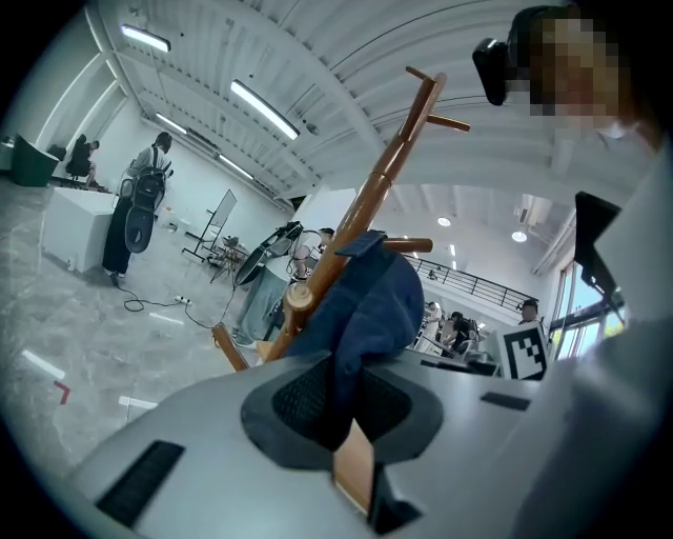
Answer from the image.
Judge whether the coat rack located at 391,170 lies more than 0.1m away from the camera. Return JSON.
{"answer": true}

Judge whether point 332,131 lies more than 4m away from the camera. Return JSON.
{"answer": false}

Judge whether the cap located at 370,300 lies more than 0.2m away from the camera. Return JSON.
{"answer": false}

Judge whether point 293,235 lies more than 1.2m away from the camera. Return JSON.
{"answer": true}

